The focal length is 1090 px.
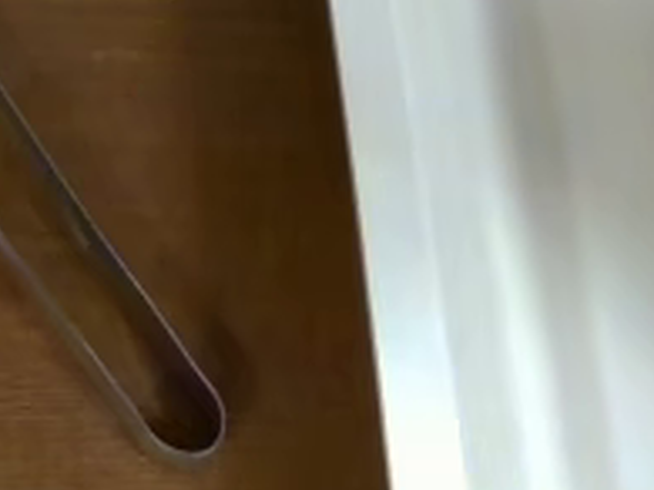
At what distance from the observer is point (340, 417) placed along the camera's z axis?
0.307 meters

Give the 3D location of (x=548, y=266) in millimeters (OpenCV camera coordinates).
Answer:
(61, 7, 337)

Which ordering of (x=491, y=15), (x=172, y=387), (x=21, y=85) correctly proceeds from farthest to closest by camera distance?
(x=491, y=15), (x=21, y=85), (x=172, y=387)

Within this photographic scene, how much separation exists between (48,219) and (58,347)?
0.124 feet

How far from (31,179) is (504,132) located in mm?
141

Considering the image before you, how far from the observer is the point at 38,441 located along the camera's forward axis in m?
0.284

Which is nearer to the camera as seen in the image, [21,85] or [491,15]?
[21,85]

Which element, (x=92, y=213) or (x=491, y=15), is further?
(x=491, y=15)

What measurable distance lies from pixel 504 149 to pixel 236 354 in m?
0.103

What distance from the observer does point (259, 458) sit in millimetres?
297

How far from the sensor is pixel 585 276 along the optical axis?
0.335 meters

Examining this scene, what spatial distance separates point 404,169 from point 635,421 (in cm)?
9.8

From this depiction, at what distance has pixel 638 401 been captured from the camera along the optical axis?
316mm

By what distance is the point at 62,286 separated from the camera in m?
0.300

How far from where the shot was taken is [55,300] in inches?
11.74

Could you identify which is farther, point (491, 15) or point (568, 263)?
point (491, 15)

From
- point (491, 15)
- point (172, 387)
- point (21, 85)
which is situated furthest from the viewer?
point (491, 15)

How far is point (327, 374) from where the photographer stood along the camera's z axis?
1.017ft

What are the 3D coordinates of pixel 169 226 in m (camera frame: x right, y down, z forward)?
(-0.046, -0.005, 0.314)

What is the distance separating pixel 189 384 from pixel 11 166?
82mm

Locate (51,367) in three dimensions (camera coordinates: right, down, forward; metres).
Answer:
(-0.075, 0.033, 0.292)

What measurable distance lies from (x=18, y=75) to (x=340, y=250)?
10.7 cm

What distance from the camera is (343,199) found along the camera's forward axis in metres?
0.330
